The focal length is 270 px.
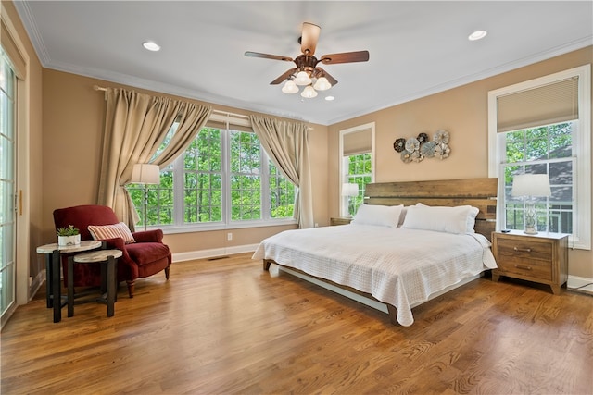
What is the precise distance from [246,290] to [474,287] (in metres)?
2.63

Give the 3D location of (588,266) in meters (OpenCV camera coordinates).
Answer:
(3.24, 0.77, 3.01)

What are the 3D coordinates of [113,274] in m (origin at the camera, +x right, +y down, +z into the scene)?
(-1.68, 0.71, 2.50)

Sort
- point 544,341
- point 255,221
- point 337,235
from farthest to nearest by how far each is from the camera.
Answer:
point 255,221
point 337,235
point 544,341

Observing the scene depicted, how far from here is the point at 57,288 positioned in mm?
2254

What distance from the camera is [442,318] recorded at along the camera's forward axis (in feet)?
7.73

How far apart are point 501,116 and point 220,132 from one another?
4256 millimetres

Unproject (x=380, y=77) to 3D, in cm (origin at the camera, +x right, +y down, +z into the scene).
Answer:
(119, -171, 386)

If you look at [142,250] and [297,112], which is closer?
[142,250]

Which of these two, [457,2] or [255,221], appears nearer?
[457,2]

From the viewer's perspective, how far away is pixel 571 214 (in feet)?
10.3

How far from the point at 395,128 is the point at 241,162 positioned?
112 inches

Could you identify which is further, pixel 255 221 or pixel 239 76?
pixel 255 221

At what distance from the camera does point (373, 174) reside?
5.20m

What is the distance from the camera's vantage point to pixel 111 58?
131 inches

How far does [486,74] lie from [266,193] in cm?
393

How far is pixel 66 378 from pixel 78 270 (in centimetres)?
147

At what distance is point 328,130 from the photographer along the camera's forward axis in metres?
6.24

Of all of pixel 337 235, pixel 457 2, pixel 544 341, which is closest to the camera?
pixel 544 341

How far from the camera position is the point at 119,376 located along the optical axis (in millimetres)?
1608

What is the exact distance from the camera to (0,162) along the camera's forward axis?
230cm

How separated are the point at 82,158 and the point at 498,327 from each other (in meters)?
4.99

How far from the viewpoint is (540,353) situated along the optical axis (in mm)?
1827
